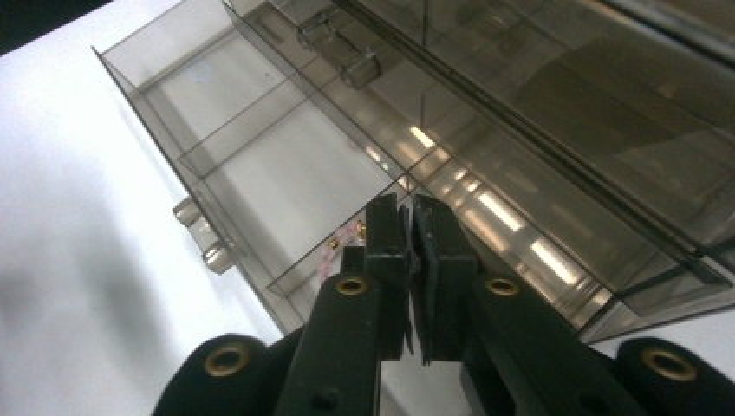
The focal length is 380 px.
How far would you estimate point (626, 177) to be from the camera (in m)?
0.068

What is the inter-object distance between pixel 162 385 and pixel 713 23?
0.172m

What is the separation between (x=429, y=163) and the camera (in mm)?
140

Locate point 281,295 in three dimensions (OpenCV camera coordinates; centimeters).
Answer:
(-3.2, 3.3, 13.9)

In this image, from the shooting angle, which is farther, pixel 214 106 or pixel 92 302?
pixel 214 106

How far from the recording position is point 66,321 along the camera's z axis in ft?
0.498

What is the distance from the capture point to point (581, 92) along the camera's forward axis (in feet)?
0.213

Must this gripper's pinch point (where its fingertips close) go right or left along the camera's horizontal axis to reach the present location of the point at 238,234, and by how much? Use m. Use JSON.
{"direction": "left", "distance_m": 0.061}

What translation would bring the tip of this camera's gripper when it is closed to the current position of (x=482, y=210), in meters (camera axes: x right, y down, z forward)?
(0.035, -0.005, 0.031)

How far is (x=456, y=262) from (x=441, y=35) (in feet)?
0.173

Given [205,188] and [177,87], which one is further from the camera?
[177,87]

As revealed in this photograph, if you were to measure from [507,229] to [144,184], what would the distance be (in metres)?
0.162

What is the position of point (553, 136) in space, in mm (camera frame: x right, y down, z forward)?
(38, -15, 76)

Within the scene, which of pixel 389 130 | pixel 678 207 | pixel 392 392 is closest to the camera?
pixel 678 207

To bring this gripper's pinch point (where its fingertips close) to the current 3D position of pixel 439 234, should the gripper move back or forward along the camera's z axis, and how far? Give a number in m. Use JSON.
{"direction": "back", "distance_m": 0.041}

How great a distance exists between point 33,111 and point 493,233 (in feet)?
0.816

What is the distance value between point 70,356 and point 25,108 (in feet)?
0.492

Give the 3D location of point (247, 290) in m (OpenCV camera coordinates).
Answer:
(-0.047, 0.033, 0.148)

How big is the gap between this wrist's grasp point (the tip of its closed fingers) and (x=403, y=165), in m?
0.044

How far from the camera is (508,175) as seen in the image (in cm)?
9.8

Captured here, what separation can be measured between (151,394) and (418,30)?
0.150 meters

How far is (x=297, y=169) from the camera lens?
168 millimetres

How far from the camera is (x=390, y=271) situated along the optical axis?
6.5 cm

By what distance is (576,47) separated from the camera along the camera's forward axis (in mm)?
60

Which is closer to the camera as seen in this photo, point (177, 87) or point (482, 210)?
point (482, 210)

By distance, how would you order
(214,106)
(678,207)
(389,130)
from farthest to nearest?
(214,106), (389,130), (678,207)

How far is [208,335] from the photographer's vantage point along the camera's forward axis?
5.61 inches
